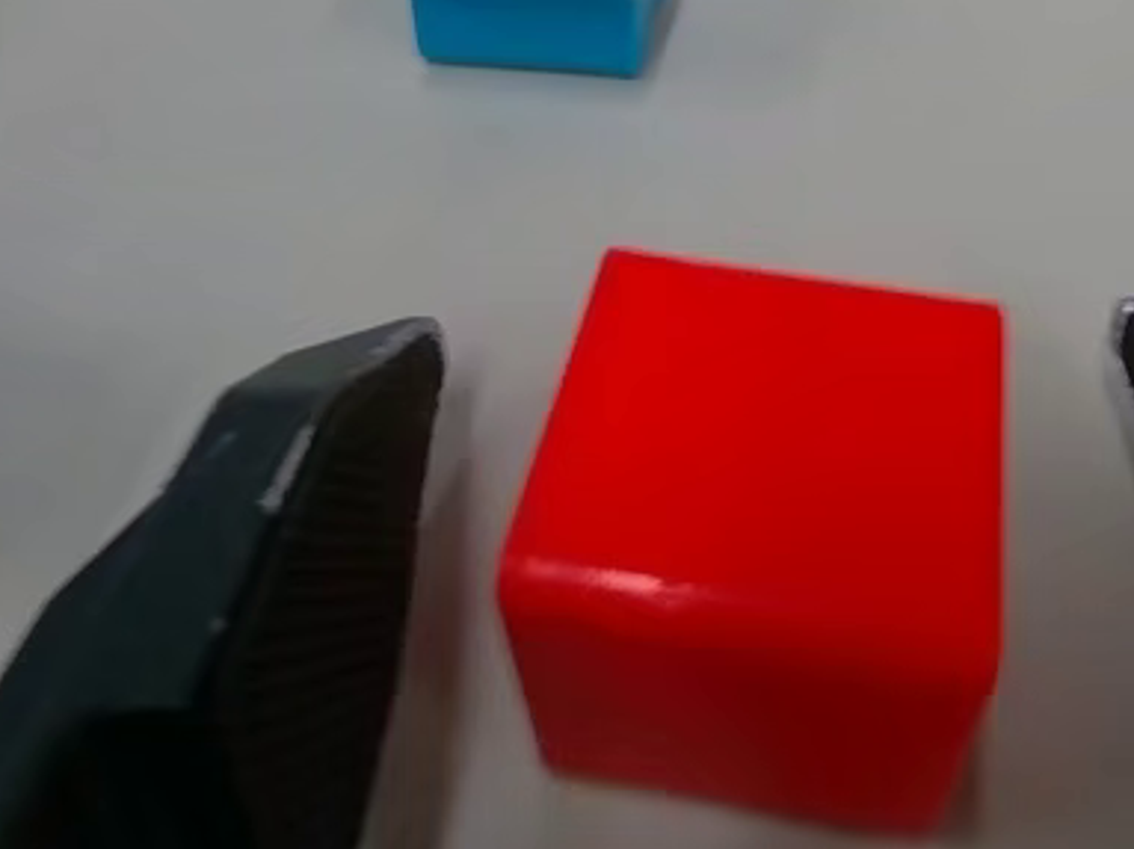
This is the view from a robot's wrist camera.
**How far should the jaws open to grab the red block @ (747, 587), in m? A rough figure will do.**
about 0.03 metres

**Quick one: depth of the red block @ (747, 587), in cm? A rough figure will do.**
about 7 centimetres

